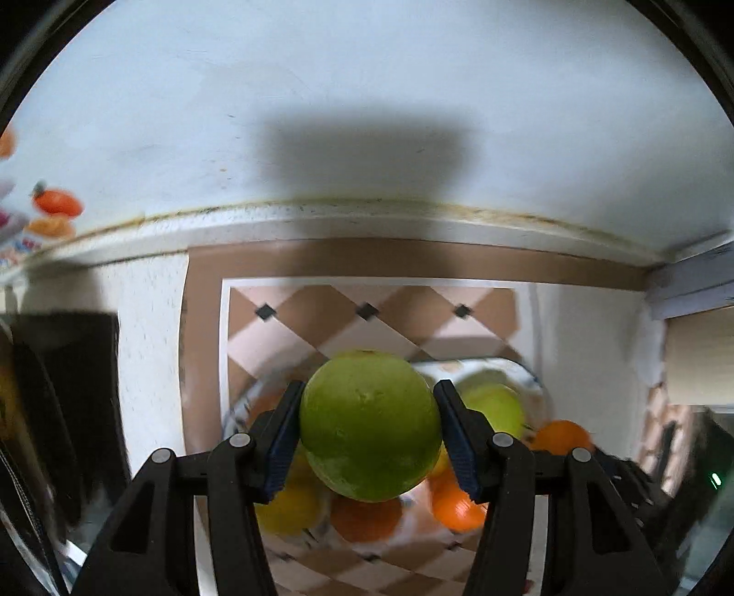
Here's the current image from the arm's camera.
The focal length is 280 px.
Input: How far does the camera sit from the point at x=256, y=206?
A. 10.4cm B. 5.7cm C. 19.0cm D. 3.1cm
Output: C. 19.0cm
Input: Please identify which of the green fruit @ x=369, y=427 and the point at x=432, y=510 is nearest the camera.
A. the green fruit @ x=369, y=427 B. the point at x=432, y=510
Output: A. the green fruit @ x=369, y=427
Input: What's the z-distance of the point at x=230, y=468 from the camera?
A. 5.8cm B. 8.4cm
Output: A. 5.8cm
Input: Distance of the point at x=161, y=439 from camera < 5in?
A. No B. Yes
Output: A. No
